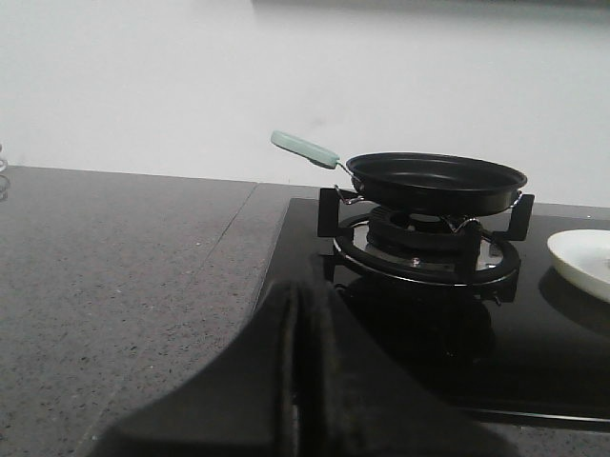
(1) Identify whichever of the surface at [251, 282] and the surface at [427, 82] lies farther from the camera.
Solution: the surface at [427, 82]
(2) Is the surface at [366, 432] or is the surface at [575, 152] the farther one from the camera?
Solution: the surface at [575, 152]
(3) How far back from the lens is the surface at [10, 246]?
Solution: 44.8 cm
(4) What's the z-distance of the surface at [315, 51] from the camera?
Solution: 68.8 cm
